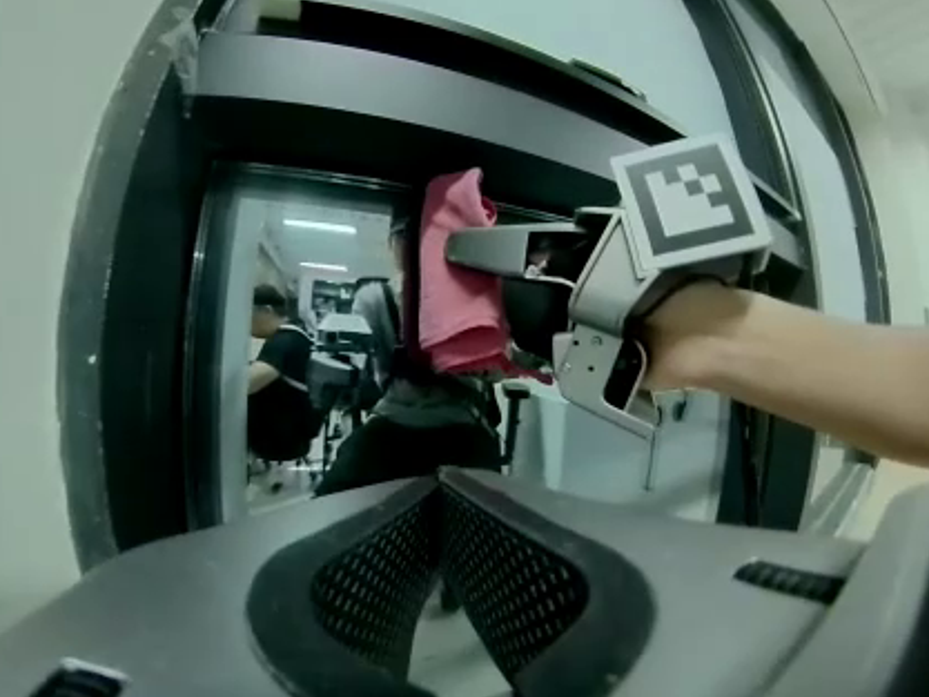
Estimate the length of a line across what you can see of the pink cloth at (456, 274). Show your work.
True size ≈ 15.6 cm
Edge pixels: (435, 179), (478, 371)
Size in pixels = sqrt((478 - 435)^2 + (371 - 179)^2) = 197 px
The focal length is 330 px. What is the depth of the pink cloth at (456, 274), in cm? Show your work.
Distance from the camera = focal length * true size / size in pixels = 330 * 15.6 / 197 = 26.1 cm
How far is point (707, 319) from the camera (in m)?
0.155
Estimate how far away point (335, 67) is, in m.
0.206
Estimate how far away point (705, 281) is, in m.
0.158
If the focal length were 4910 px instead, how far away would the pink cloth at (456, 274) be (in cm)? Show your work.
Distance from the camera = focal length * true size / size in pixels = 4910 * 15.6 / 197 = 388.8 cm
